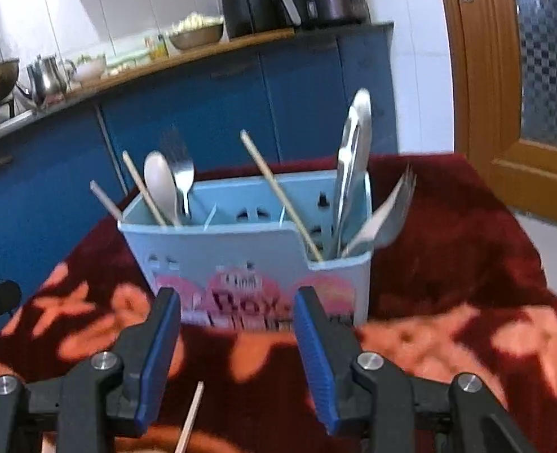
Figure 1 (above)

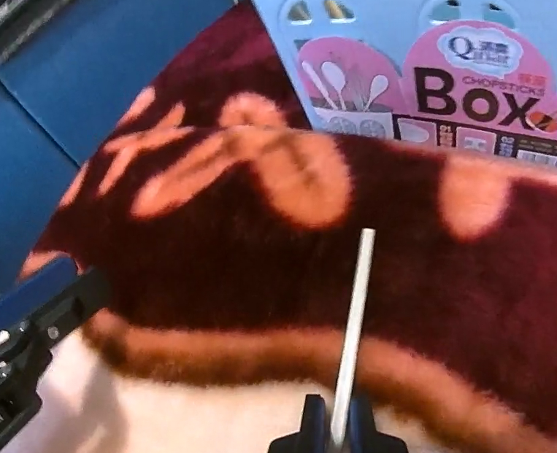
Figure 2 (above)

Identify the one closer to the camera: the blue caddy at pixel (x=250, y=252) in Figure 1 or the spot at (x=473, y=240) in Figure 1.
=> The blue caddy at pixel (x=250, y=252) in Figure 1
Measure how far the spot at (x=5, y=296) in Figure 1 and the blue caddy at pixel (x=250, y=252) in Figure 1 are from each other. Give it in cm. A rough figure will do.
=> 16 cm
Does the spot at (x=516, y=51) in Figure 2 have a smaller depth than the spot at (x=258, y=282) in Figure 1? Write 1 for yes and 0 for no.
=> 1
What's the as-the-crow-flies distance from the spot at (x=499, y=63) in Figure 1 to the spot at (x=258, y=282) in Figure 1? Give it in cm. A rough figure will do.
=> 134 cm
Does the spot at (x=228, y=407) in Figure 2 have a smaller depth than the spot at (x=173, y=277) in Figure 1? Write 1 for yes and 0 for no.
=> 1
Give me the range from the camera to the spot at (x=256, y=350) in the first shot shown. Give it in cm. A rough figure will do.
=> 26 cm
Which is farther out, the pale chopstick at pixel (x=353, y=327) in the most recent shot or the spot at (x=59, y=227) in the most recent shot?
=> The spot at (x=59, y=227) in the most recent shot
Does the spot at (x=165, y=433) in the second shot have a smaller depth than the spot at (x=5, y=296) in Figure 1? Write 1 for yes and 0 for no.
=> 1
